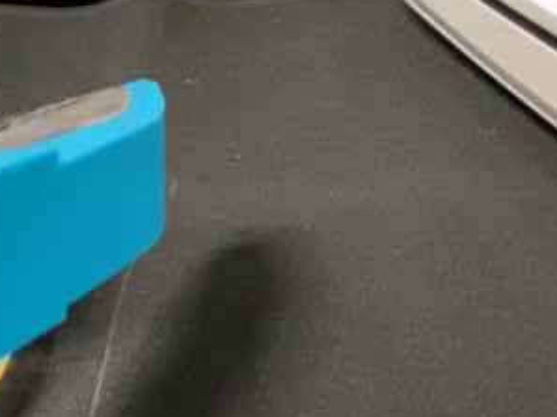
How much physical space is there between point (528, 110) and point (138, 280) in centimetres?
13.5

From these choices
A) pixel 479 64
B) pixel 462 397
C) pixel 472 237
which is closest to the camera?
pixel 462 397

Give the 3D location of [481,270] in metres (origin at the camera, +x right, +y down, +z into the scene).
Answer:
(0.051, 0.016, 0.206)

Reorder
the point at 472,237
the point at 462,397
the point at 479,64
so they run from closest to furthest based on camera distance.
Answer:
the point at 462,397 < the point at 472,237 < the point at 479,64

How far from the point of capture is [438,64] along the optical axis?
0.931 ft

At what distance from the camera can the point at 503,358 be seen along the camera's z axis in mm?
184

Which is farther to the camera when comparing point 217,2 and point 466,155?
point 217,2

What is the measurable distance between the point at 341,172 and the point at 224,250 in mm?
47

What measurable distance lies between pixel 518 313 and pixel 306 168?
77 millimetres

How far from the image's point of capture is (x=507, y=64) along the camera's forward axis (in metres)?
0.259

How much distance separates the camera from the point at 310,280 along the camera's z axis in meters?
0.205

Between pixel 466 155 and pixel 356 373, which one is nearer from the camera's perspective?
pixel 356 373

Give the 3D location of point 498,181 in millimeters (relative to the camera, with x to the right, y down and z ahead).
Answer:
(62, -8, 233)

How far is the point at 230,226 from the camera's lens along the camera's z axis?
22.3cm

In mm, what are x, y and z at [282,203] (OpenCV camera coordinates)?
(1, -1, 229)

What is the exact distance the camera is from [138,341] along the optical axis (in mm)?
192

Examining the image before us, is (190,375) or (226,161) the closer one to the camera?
(190,375)

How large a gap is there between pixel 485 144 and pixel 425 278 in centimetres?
6.2

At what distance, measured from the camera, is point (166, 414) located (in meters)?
0.176

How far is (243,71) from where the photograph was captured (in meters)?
0.287

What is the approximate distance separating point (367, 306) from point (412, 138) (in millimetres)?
72

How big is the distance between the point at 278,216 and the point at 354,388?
61 millimetres

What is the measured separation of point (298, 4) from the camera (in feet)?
1.051
